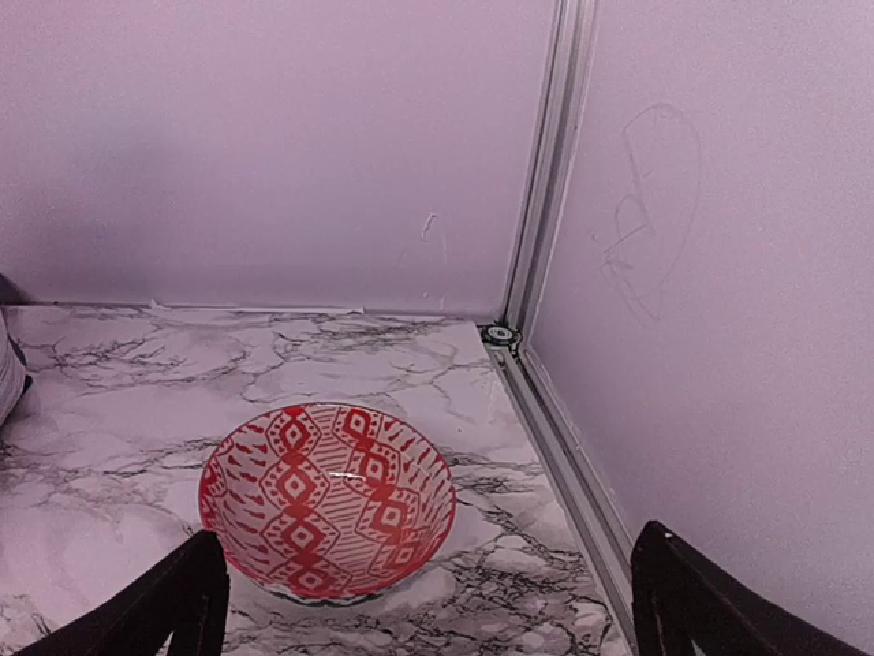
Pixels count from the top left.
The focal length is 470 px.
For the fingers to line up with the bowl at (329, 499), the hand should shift 5.4 centimetres left.
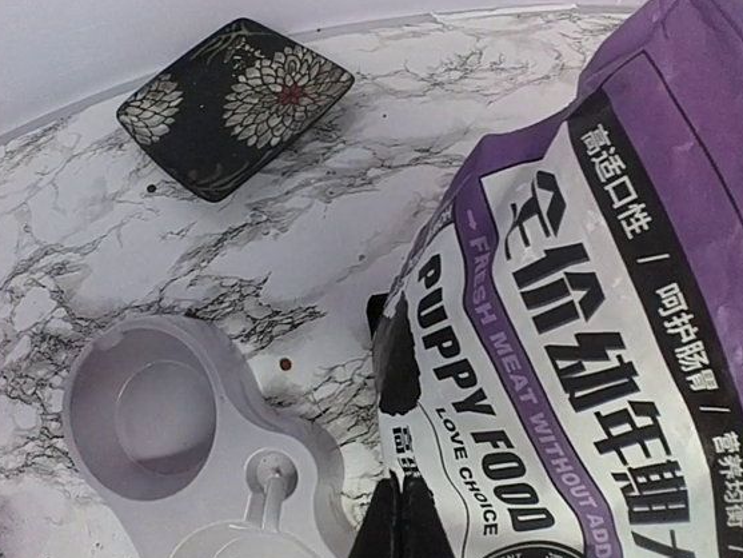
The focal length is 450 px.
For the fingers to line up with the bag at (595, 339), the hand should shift 5.5 centimetres right.
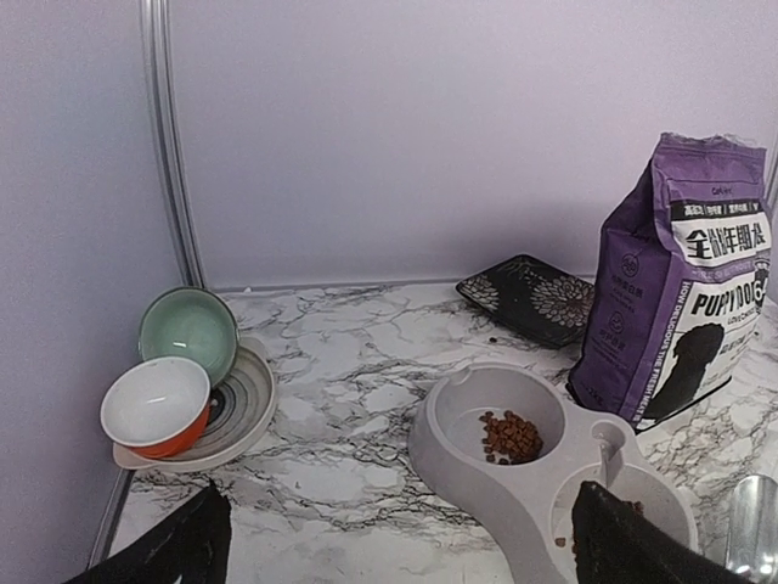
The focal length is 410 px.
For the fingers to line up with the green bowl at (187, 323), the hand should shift 23.8 centimetres left.
